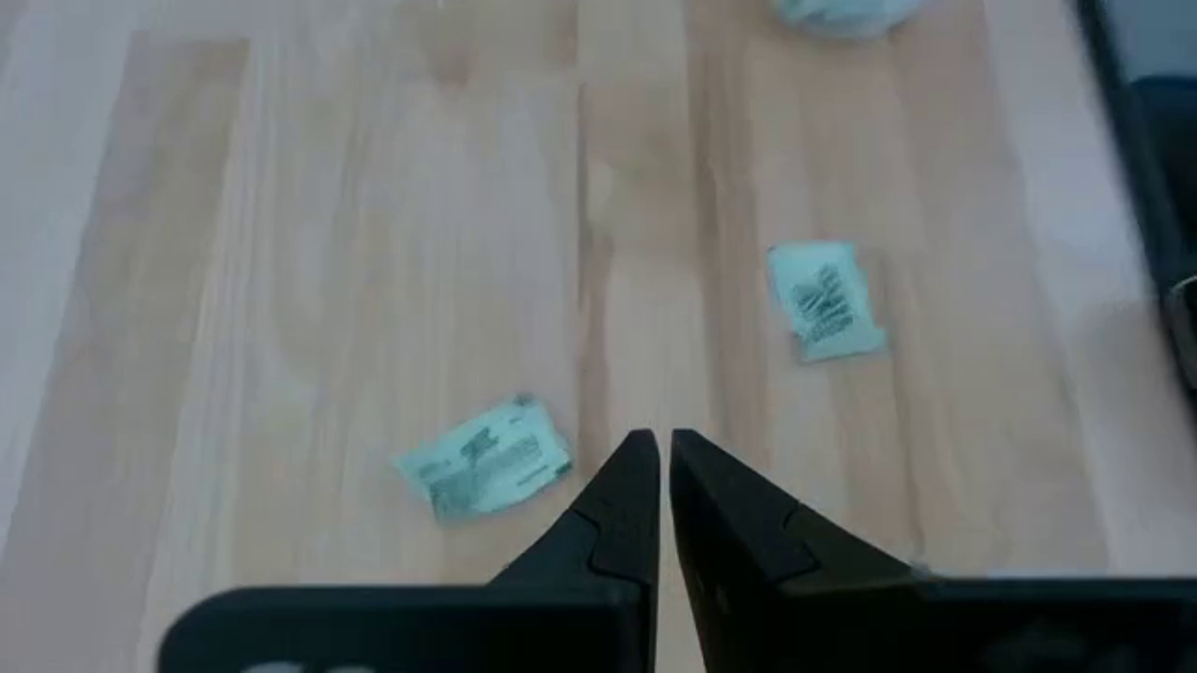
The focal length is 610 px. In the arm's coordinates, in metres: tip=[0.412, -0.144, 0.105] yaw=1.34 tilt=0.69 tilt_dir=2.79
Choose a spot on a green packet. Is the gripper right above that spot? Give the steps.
Green packet: pixel (816, 277)
Going straight down, the gripper lands at: (605, 498)
Error right in the picture ≈ 0.080 m
Error up in the picture ≈ 0.082 m
Picture right, in the arm's axes = (cos(yaw), sin(yaw)) = (cos(1.34), sin(1.34)) = (0.229, 0.973)
Picture up, in the arm's axes = (-sin(yaw), cos(yaw)) = (-0.973, 0.229)
Move = error right × picture right + error up × picture up = 0.080 × (0.229, 0.973) + 0.082 × (-0.973, 0.229) = (-0.061, 0.097) m
New position = tip + move = (0.412, -0.144) + (-0.061, 0.097) = (0.351, -0.047) m
Length of the move = √((-0.061)² + 0.097²) = 0.115 m
Lined up (within 0.02 m)? 0.115 ≥ 0.02, so no
